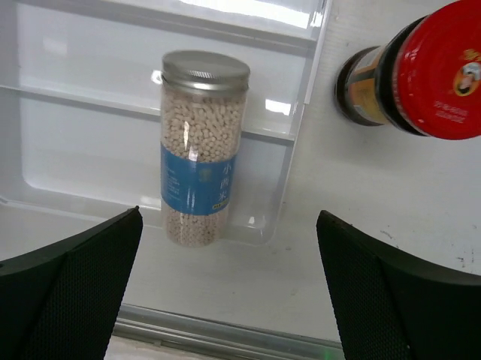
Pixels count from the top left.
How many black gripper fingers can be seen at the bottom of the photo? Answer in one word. Two
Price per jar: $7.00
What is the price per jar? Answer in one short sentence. The price per jar is $7.00.
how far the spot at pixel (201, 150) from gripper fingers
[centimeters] Around 6.7 cm.
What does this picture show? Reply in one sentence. A gripper's two black fingers are above a pale surface, with a clear jar of small beige pellets lying on a white compartmented tray and a red-lidded jar off to the right.
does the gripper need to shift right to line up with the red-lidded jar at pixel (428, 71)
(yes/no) Yes.
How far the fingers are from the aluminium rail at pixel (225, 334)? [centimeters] Around 25.6 cm.
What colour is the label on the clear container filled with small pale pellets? The label is blue.
